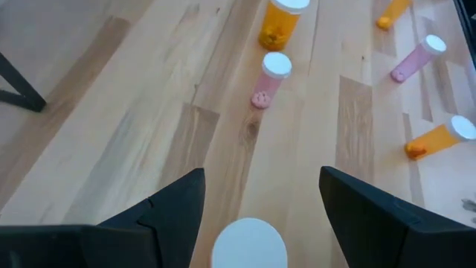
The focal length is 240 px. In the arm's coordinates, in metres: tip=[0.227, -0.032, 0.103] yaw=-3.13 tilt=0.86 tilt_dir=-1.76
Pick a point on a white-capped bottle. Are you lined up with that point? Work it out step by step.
White-capped bottle: at (249, 242)
Spot straight below the gripper: (222, 219)
Offset right in the image ≈ 0.008 m
Offset up in the image ≈ -0.023 m
Image right, in the arm's axes = (cos(yaw), sin(yaw)) = (cos(-3.13), sin(-3.13)) = (-1.000, -0.012)
Image up, in the arm's axes = (-sin(yaw), cos(yaw)) = (0.012, -1.000)
Move = offset right × image right + offset up × image up = 0.008 × (-1.000, -0.012) + (-0.023) × (0.012, -1.000) = (-0.008, 0.023) m
New position = tip + move = (0.227, -0.032) + (-0.008, 0.023) = (0.219, -0.009) m
Length of the move = √((-0.008)² + 0.023²) = 0.024 m
Lined up (within 0.02 m)? 0.024 ≥ 0.02, so no
